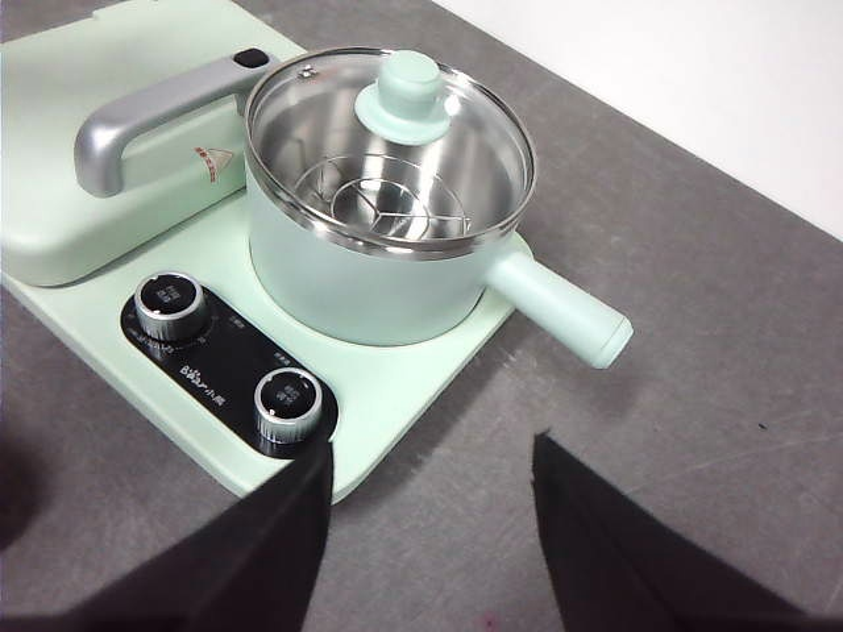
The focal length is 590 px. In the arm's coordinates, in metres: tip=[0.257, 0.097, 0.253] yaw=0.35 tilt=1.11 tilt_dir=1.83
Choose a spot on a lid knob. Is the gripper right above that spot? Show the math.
Lid knob: pixel (402, 108)
Going straight down, the gripper lands: below the image
Gap right in the image ≈ -0.009 m
Gap up in the image ≈ 0.209 m
Image right, in the arm's axes = (cos(yaw), sin(yaw)) = (cos(0.35), sin(0.35)) = (0.939, 0.343)
Image up, in the arm's axes = (-sin(yaw), cos(yaw)) = (-0.343, 0.939)
Move = gap right × image right + gap up × image up = -0.009 × (0.939, 0.343) + 0.209 × (-0.343, 0.939) = (-0.080, 0.193) m
Goal = tip + move = (0.257, 0.097) + (-0.080, 0.193) = (0.177, 0.290) m
Length of the move = √((-0.080)² + 0.193²) = 0.209 m
Lined up (within 0.02 m)? 0.209 ≥ 0.02, so no
